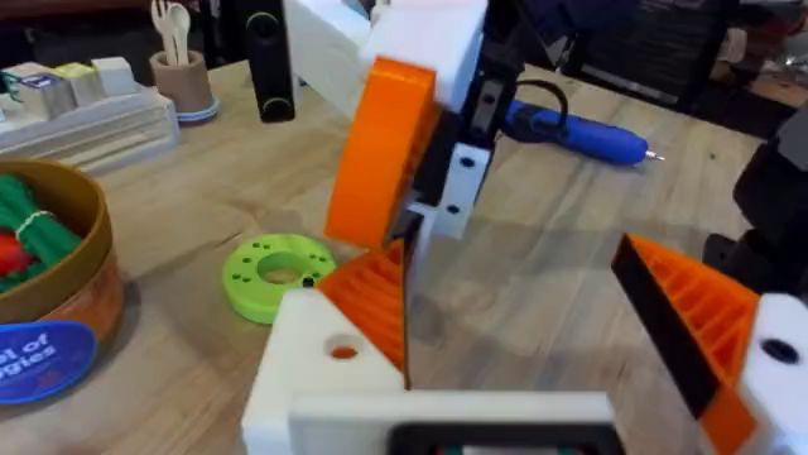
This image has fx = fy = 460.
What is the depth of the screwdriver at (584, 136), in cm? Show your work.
Physical size ≈ 4.3 cm
Endpoints: (581, 152), (589, 120)
Apparent size = √((589 - 581)² + (152 - 120)²) = 33 px
Distance = focal length × physical size / apparent size = 460 × 4.3 / 33 = 59.9 cm
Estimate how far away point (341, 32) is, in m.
0.246
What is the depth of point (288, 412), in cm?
9.0
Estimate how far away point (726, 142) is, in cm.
73.7
